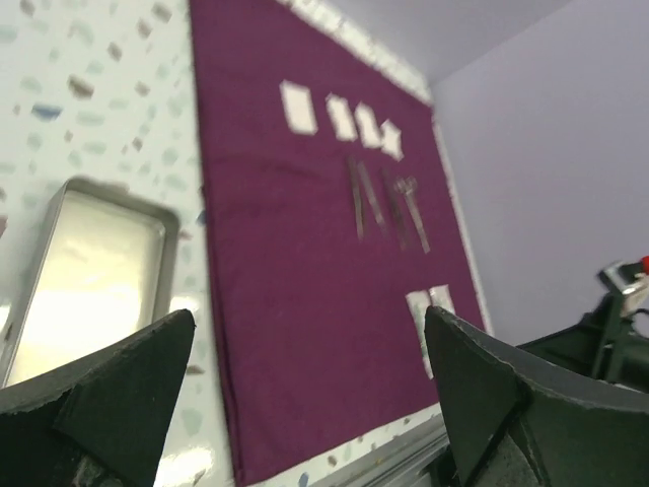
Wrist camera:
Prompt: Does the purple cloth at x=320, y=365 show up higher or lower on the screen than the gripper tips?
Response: lower

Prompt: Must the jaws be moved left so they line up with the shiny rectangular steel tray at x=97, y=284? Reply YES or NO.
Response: YES

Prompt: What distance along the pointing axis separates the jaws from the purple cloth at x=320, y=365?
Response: 10.9 centimeters

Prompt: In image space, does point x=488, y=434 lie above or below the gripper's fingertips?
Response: below

